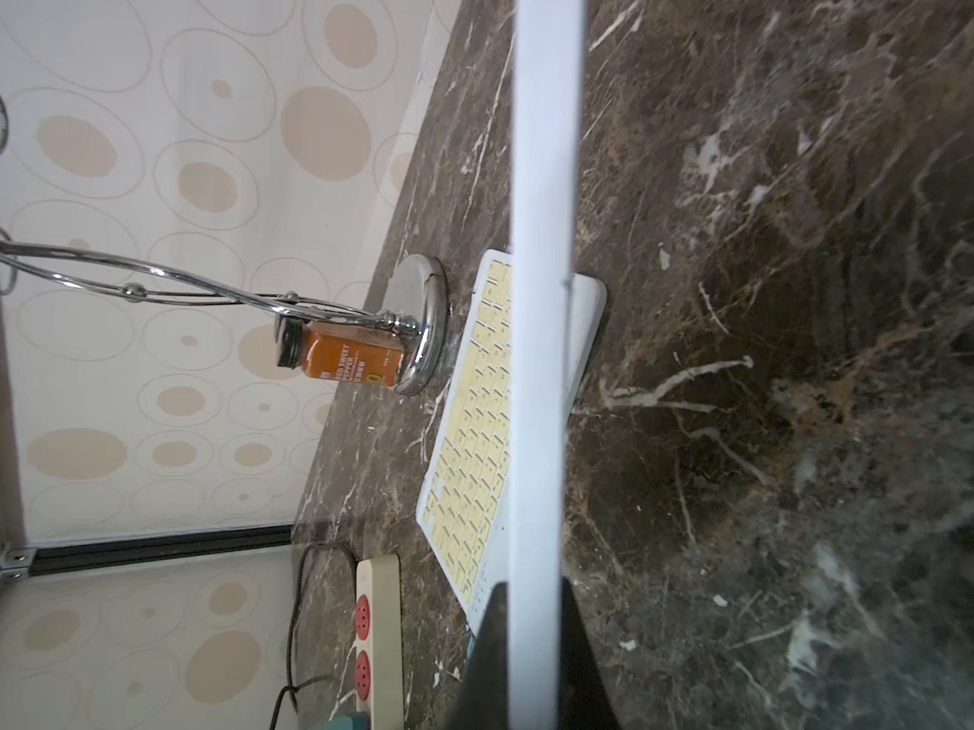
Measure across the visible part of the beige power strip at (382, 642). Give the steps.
Real span ≈ 4.5 cm
Opposite edges: (356, 643), (401, 642)
Span in the image = √((401 − 356)² + (643 − 642)²) = 45 px
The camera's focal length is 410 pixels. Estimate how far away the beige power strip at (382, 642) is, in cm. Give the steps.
Distance from the camera = focal length × real span ÷ span in the image = 410 × 4.5 ÷ 45 = 41.0 cm
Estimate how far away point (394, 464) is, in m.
0.462
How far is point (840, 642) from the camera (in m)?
0.137
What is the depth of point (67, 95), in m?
0.419
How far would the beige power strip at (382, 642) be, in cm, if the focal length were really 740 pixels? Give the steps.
Distance from the camera = focal length × real span ÷ span in the image = 740 × 4.5 ÷ 45 = 74.0 cm
